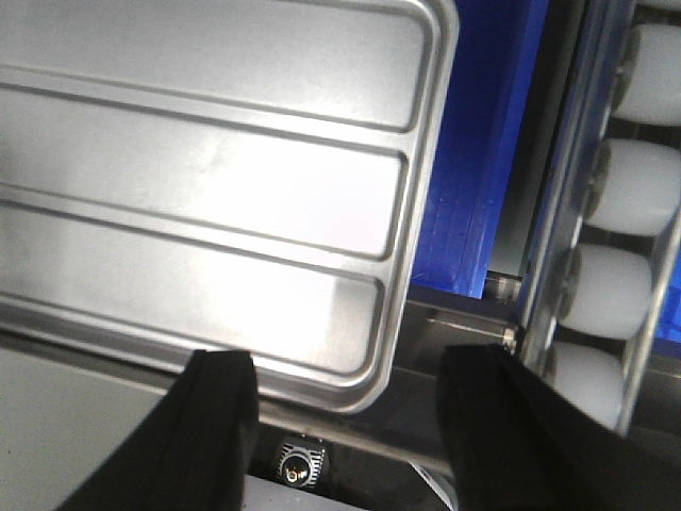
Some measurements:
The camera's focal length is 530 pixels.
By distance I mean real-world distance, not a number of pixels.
The estimated distance from point column 244, row 444 to point column 37, row 43 is 17 cm.
Between point column 244, row 444 and point column 264, row 259, the one that lies farther from the camera is point column 264, row 259.
The distance of point column 87, row 227 from point column 155, row 100 is about 5 cm.
The photo places point column 568, row 144 at a depth of 18 cm.
Between point column 509, row 398 and point column 37, row 43, the one that lies farther from the camera is point column 37, row 43.
Straight-line distance, point column 509, row 398 to point column 568, row 144: 12 cm.
